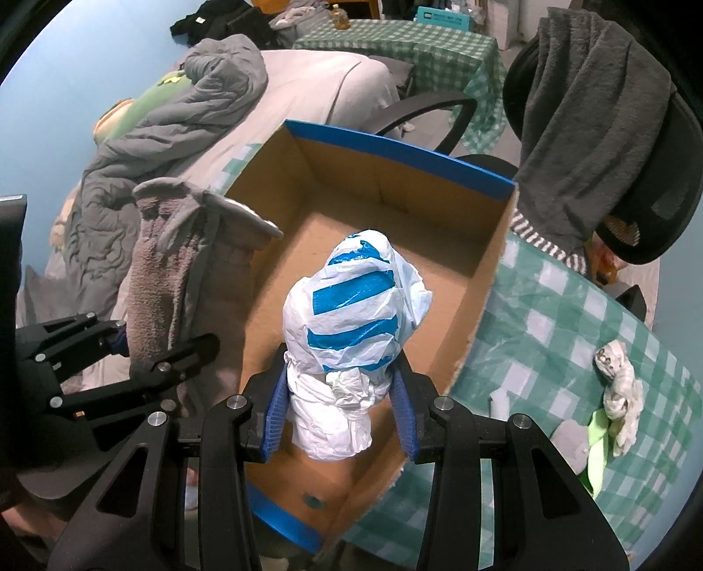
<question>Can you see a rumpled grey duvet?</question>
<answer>yes</answer>
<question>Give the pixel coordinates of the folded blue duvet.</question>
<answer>no folded blue duvet in view</answer>
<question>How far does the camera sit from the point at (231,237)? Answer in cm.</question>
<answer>13.1</answer>
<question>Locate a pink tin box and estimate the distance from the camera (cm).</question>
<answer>not in view</answer>
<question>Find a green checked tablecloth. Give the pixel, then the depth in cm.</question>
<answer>(549,316), 22.2 cm</answer>
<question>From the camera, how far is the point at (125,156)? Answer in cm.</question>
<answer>69.3</answer>
